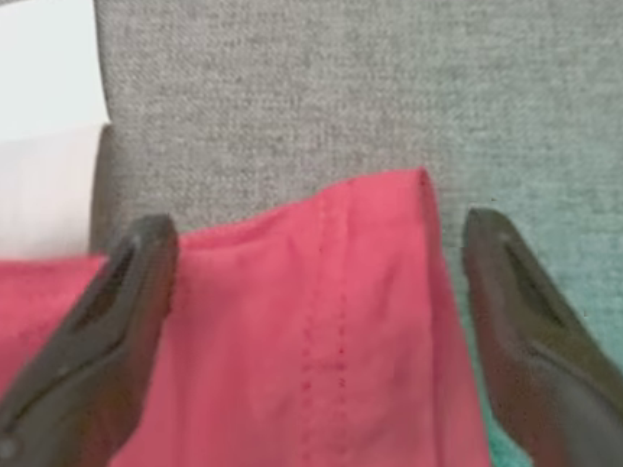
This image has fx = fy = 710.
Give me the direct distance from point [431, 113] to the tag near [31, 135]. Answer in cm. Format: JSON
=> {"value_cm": 7.0}
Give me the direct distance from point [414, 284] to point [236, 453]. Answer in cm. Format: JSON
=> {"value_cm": 3.3}
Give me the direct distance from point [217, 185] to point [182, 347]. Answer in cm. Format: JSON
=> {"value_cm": 2.8}
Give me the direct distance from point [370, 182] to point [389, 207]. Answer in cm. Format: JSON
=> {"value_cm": 0.6}
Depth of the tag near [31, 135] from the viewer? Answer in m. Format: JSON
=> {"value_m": 0.124}
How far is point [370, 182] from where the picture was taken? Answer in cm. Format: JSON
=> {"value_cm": 10.9}
